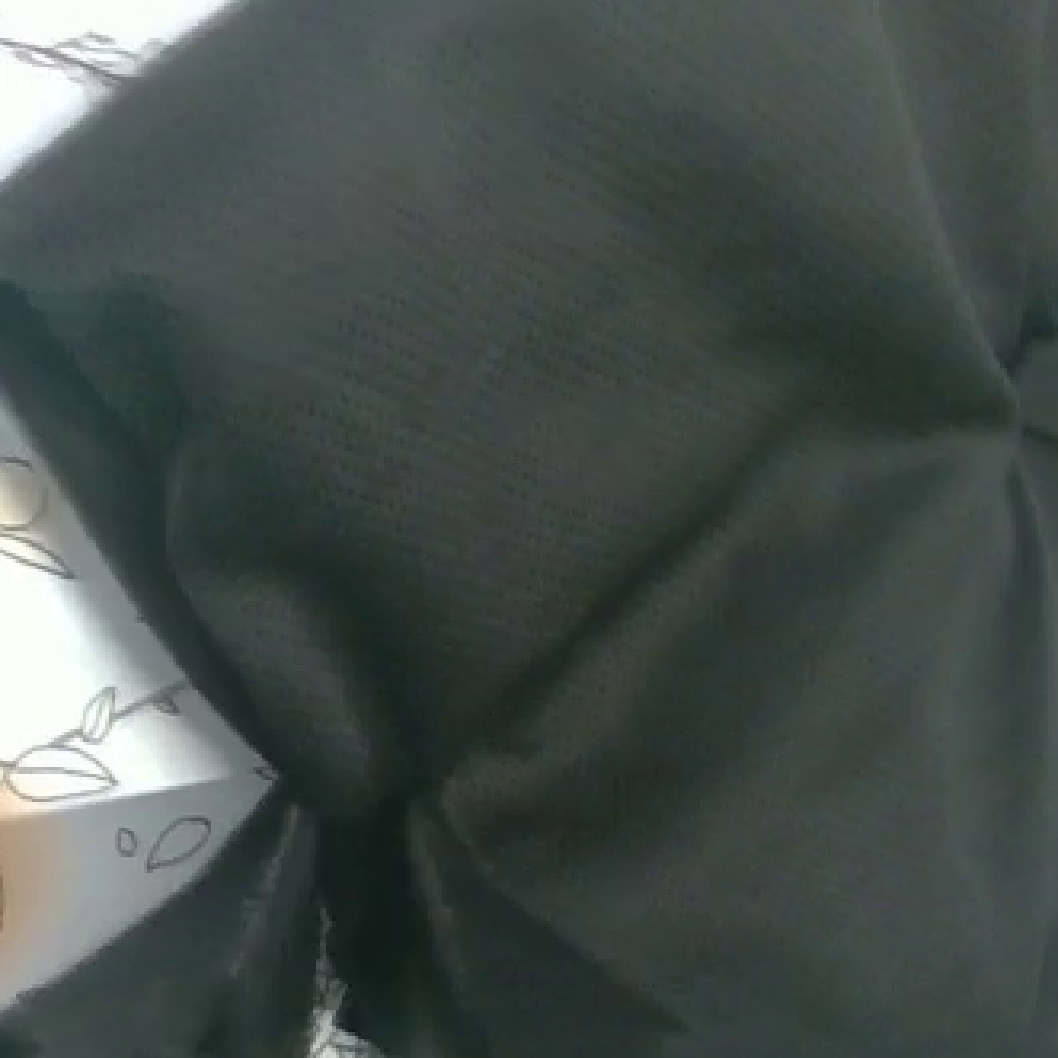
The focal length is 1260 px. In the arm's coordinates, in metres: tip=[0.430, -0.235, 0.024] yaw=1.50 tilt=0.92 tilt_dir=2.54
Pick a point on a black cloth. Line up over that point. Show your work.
Black cloth: at (733, 397)
Where the gripper would land: (353, 815)
Error right in the picture: about 0.047 m
Error up in the picture: about 0.050 m
Picture right, in the arm's axes = (cos(yaw), sin(yaw)) = (cos(1.50), sin(1.50)) = (0.071, 0.997)
Picture up, in the arm's axes = (-sin(yaw), cos(yaw)) = (-0.997, 0.071)
Move = error right * picture right + error up * picture up = 0.047 * (0.071, 0.997) + 0.050 * (-0.997, 0.071) = (-0.047, 0.050) m
Goal = tip + move = (0.430, -0.235) + (-0.047, 0.050) = (0.383, -0.185) m
Length of the move = sqrt((-0.047)^2 + 0.050^2) = 0.069 m
Lined up before the move (within 0.02 m)? 0.069 >= 0.02, so no
